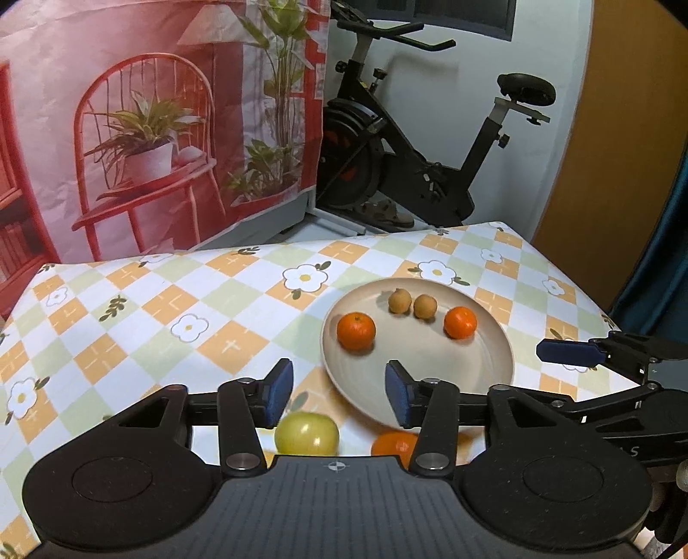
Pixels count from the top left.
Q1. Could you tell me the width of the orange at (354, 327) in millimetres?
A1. about 37 mm

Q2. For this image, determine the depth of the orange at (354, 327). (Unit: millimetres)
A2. about 300 mm

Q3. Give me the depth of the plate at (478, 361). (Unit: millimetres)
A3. about 309 mm

